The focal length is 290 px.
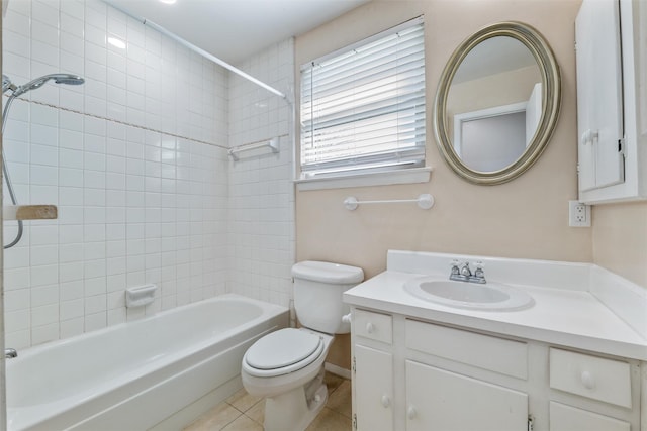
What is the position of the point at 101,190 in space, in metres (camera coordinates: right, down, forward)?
(-1.37, -0.16, 1.78)

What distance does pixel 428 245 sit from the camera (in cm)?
160

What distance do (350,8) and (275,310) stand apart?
6.98ft

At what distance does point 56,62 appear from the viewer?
63.2 inches

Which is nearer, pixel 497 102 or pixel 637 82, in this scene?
pixel 637 82

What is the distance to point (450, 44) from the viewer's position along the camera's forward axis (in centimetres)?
153

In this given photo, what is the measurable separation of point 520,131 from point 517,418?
1.18 meters

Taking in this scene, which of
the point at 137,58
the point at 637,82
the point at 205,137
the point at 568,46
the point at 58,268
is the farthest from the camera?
the point at 205,137

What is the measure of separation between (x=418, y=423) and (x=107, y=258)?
193 centimetres

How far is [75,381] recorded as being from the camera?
1.60 meters

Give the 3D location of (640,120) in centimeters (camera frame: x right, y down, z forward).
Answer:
(82, -25, 75)

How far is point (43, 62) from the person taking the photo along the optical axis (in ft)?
5.13

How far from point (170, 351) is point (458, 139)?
228 cm

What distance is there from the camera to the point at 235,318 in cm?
236

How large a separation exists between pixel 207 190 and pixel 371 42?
1653 mm

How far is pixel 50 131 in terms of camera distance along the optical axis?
158 centimetres

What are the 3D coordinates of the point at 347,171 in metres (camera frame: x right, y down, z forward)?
(0.16, -0.30, 1.93)

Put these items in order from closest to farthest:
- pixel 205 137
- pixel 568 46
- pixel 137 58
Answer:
pixel 568 46, pixel 137 58, pixel 205 137

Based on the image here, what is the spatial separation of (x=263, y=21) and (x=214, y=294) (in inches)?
82.8

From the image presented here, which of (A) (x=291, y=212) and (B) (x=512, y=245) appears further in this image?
(A) (x=291, y=212)

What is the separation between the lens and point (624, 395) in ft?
2.64

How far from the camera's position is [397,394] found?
3.84ft

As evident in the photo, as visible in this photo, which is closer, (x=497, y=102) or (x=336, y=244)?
(x=497, y=102)
